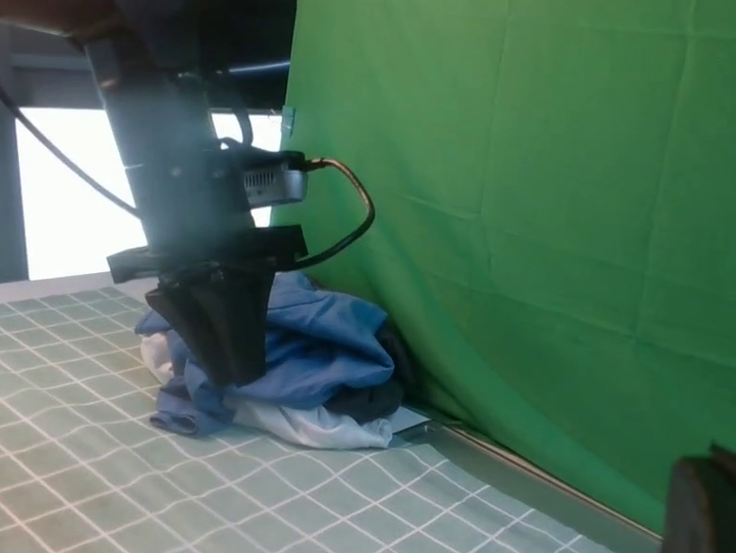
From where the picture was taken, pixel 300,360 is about 83 cm away.
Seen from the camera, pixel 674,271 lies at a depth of 69 cm.
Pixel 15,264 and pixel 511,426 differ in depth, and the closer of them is pixel 511,426.
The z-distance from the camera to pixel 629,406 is 73 cm.
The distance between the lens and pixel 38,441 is 76 cm.
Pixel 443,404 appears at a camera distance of 88 cm.
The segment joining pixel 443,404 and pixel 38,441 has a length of 38 cm.
